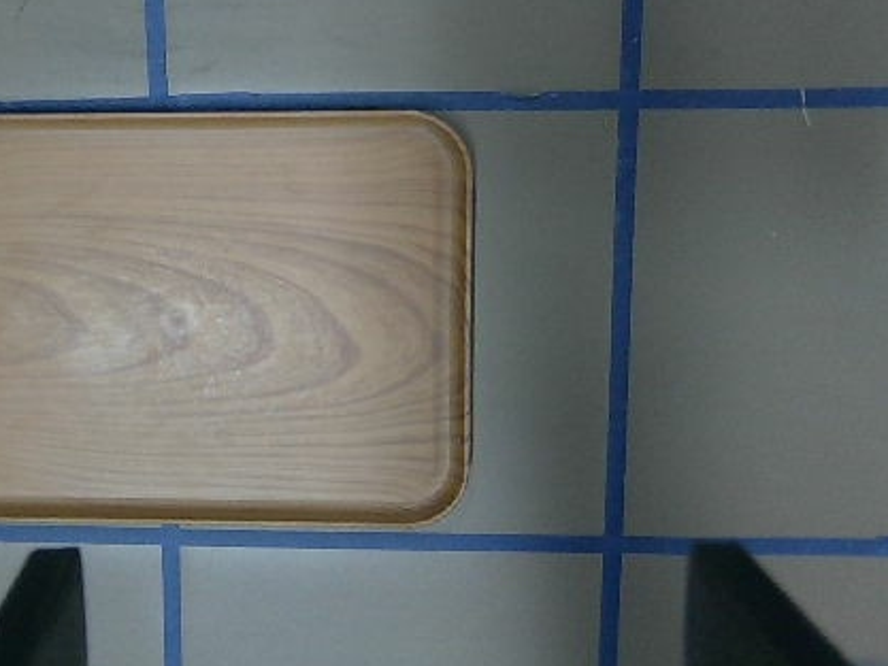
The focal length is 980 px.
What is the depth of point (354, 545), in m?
0.545
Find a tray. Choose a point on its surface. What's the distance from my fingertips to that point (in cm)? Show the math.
Where the fingertips would meet: at (378, 567), depth ≈ 16.0 cm
Tray: at (190, 318), depth ≈ 53.2 cm
Forward = object depth − fingertip depth = 53.2 − 16.0 = 37.2 cm
Right of the fingertips ≈ -7.4 cm
Down from the fingertips ≈ 0.1 cm
Straight-line distance = √(forward² + right² + down²) = √(37.2² + (-7.4)² + 0.1²) = 37.9 cm
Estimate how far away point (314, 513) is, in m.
0.542
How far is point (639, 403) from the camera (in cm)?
52.6
